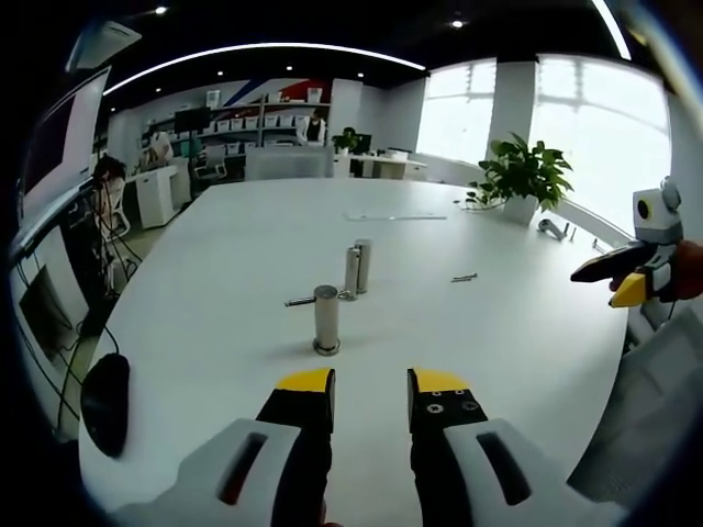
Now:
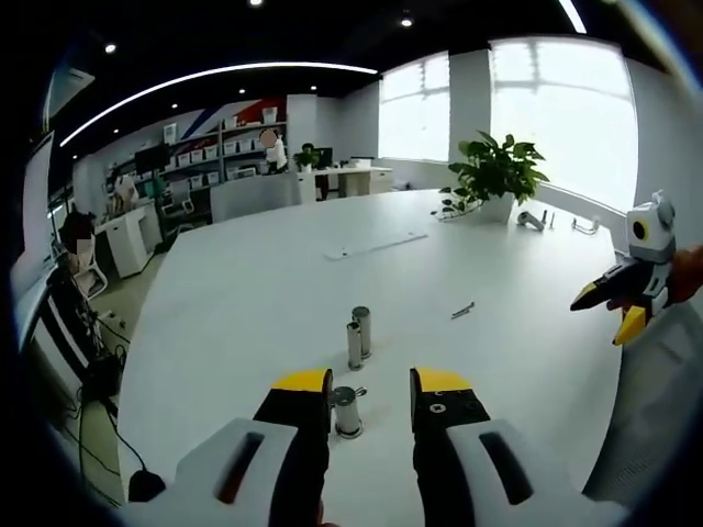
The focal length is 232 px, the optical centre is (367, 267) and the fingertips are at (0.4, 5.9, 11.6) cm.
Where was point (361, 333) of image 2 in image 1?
[360, 261]
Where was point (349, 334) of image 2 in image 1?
[348, 256]
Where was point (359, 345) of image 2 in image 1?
[356, 273]
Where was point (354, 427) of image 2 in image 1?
[331, 344]
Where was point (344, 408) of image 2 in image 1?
[324, 305]
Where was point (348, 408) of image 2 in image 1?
[329, 307]
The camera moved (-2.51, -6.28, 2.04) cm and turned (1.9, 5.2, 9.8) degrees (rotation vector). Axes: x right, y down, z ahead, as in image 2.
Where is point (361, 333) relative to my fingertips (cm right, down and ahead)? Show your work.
Match in image 1: (360, 261)
Lens distortion: small
Corrected for the turn = (360, 261) rotated by (-1.9, -5.2, -9.8) degrees = (339, 272)
Shift in y = 272 - 333 = -61 px
Pixels from centre = 272 - 267 = 5 px
Depth = (focal length * move down - pixels from centre * move ahead) / shift = (232 * (-6.28) - 5 * 2.04) / (-61) = (-1456.96 - 10.2) / (-61) = -1467.16 / (-61) = 24.1 cm
Right of the camera = (x - centre x) * depth / focal length = (361 - 367) * 24.1 / 232 = -0.6 cm
Down from the camera = (y - centre y) * depth / focal length = (333 - 267) * 24.1 / 232 = 6.9 cm
Offset = (right, down, depth) - fingertips = (-0.6, 6.9, 24.1) - (0.4, 5.9, 11.6) = (-1.0, 1.0, 12.5) cm
Between the fingers? no
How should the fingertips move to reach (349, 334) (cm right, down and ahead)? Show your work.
Match in image 1: (348, 256)
Lens distortion: small
Corrected for the turn = (348, 256) rotated by (-1.9, -5.2, -9.8) degrees = (326, 269)
Shift in y = 269 - 334 = -65 px
Pixels from centre = 269 - 267 = 2 px
Depth = (focal length * move down - pixels from centre * move ahead) / shift = (232 * (-6.28) - 2 * 2.04) / (-65) = (-1456.96 - 4.08) / (-65) = -1461.04 / (-65) = 22.5 cm
Right of the camera = (x - centre x) * depth / focal length = (349 - 367) * 22.5 / 232 = -1.7 cm
Down from the camera = (y - centre y) * depth / focal length = (334 - 267) * 22.5 / 232 = 6.5 cm
Offset = (right, down, depth) - fingertips = (-1.7, 6.5, 22.5) - (0.4, 5.9, 11.6) = (-2.1, 0.6, 10.9) cm
Between the fingers? no
